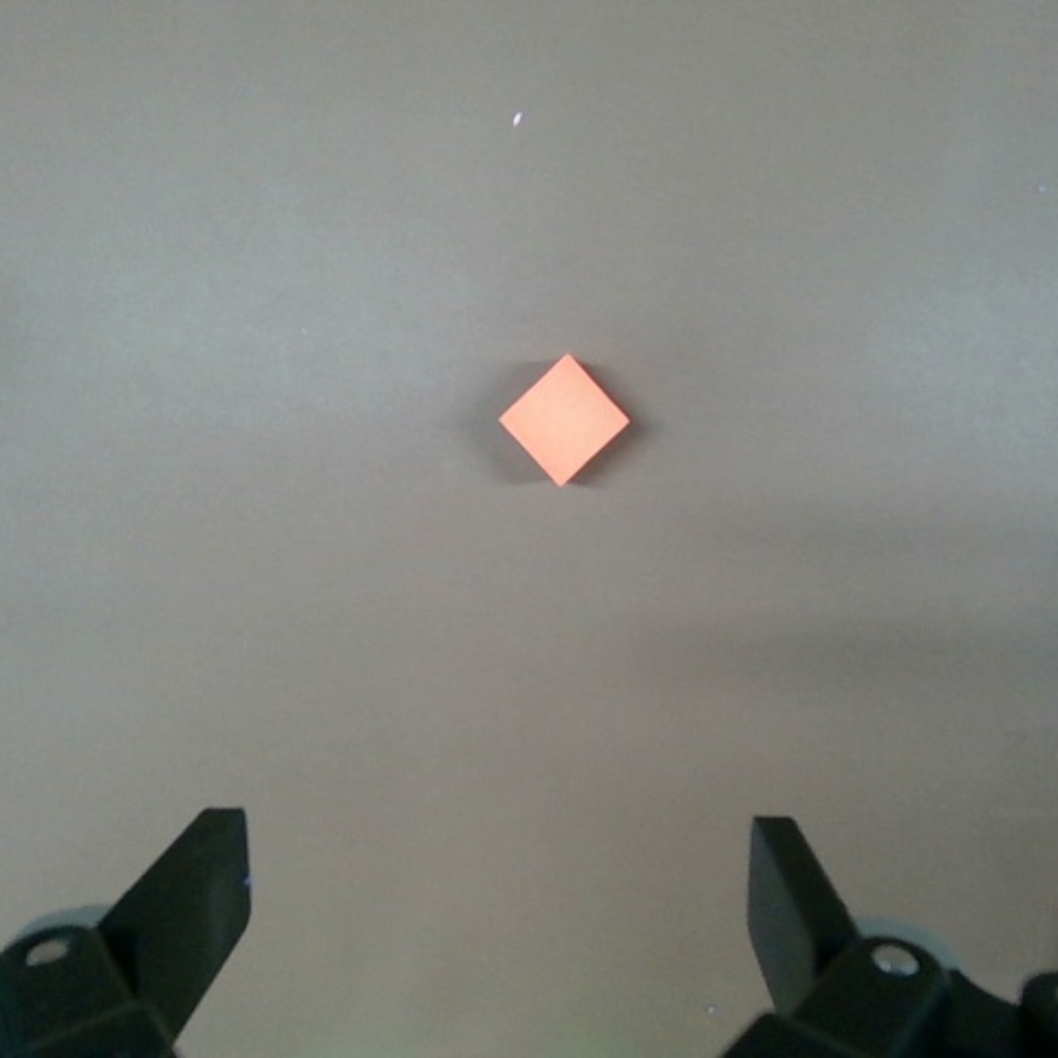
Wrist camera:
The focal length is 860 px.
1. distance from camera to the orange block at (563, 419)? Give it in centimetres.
Somewhere near 55.3 centimetres.
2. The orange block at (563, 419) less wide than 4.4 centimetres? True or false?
False
